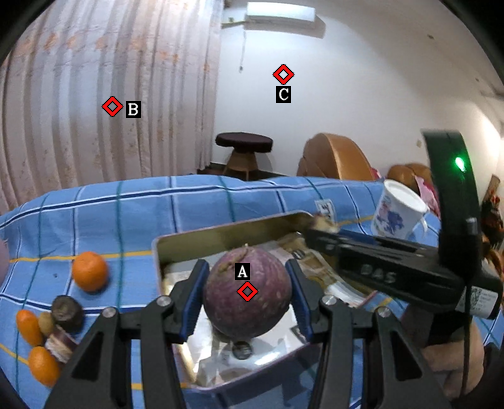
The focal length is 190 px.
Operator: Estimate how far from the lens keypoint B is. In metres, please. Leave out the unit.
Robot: 0.81
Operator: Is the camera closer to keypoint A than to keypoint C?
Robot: yes
